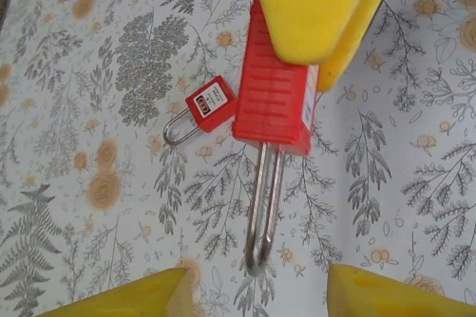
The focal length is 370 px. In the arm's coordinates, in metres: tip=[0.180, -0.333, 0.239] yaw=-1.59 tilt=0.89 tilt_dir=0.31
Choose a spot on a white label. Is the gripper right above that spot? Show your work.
White label: pixel (213, 97)
Spot straight below the gripper: (363, 288)
Offset right in the picture ≈ -0.120 m
Offset up in the picture ≈ 0.180 m
Picture right, in the arm's axes = (cos(yaw), sin(yaw)) = (cos(-1.59), sin(-1.59)) = (-0.019, -1.000)
Picture up, in the arm's axes = (-sin(yaw), cos(yaw)) = (1.000, -0.019)
Move = offset right * picture right + offset up * picture up = -0.120 * (-0.019, -1.000) + 0.180 * (1.000, -0.019) = (0.182, 0.117) m
New position = tip + move = (0.180, -0.333) + (0.182, 0.117) = (0.362, -0.216) m
Distance to move = sqrt(0.182^2 + 0.117^2) = 0.216 m
Lined up (within 0.02 m)? 0.216 >= 0.02, so no
